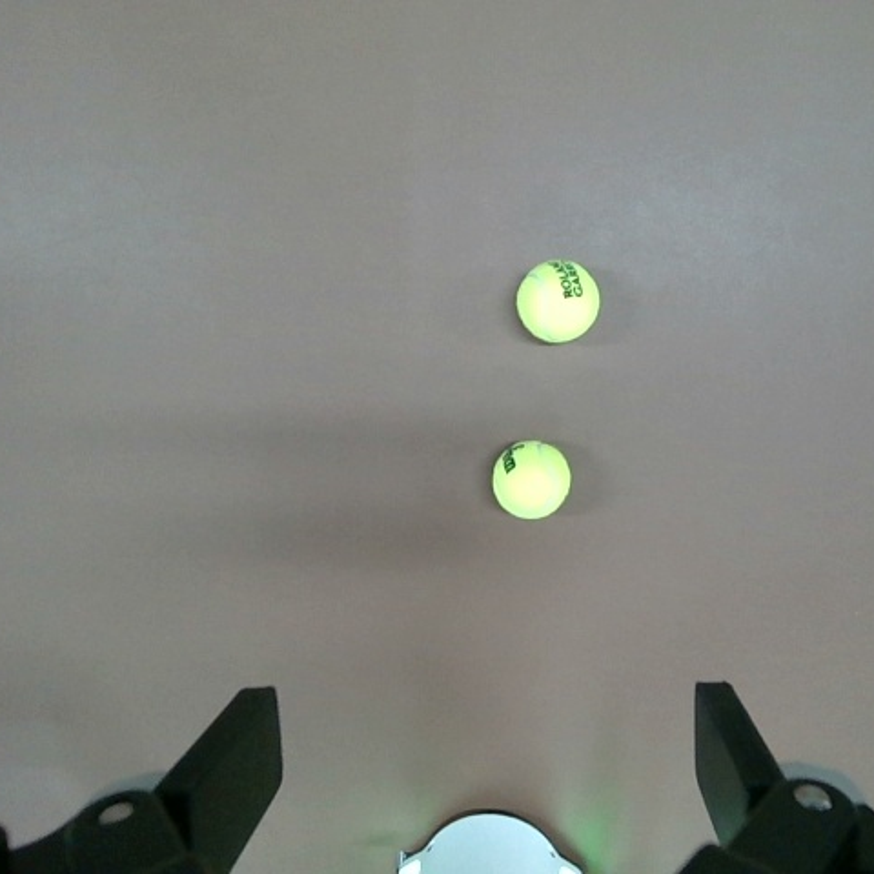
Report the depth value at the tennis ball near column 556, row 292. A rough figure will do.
560 mm.
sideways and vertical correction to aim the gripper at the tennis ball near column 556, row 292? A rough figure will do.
Right by 32 mm / up by 130 mm.
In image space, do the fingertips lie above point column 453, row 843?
Yes.
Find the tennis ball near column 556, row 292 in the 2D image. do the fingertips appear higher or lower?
Lower.
